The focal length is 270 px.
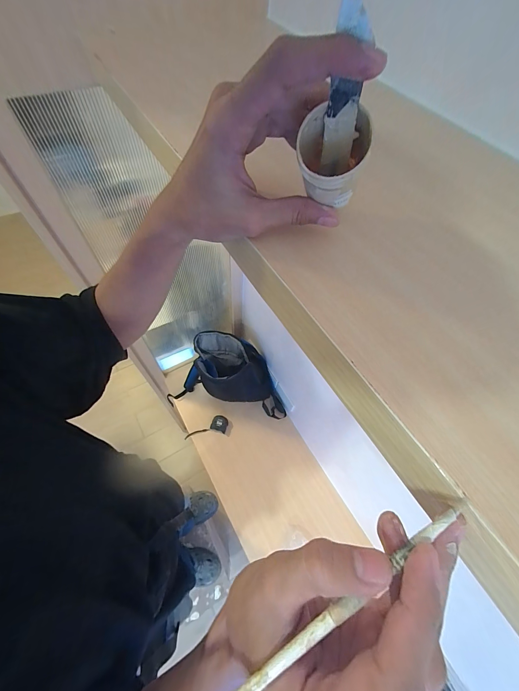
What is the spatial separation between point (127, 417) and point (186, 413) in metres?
0.964

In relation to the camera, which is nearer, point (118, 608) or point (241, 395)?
point (118, 608)

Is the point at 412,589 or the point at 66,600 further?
the point at 66,600

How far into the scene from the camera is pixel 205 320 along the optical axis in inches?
48.44

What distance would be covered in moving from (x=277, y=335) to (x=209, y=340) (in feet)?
0.908

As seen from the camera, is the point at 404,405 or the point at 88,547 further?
the point at 88,547

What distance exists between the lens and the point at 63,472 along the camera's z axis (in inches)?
13.08

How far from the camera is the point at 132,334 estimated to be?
34.5 cm

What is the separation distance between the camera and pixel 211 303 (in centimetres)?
116.4

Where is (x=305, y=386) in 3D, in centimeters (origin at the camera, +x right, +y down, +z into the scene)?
(18.2, 16.3, 109.2)

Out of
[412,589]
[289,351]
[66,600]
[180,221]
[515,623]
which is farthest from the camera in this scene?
[289,351]

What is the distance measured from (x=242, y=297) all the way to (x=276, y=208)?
3.001ft

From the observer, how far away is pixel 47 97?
0.391 meters

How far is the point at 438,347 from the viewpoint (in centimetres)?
16.5

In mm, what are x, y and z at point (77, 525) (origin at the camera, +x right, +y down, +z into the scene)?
(-213, 210, 320)

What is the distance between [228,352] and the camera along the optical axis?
110.4 cm

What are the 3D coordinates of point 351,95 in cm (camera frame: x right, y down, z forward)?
(4.6, -12.4, 13.7)

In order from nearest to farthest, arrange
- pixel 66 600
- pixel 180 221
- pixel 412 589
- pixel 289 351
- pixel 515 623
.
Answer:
1. pixel 412 589
2. pixel 515 623
3. pixel 180 221
4. pixel 66 600
5. pixel 289 351

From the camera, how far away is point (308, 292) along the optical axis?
7.22 inches

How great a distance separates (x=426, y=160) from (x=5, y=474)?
1.818 ft

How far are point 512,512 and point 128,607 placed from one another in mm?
371

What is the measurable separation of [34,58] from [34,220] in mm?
236

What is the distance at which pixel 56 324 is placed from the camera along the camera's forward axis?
0.974 feet
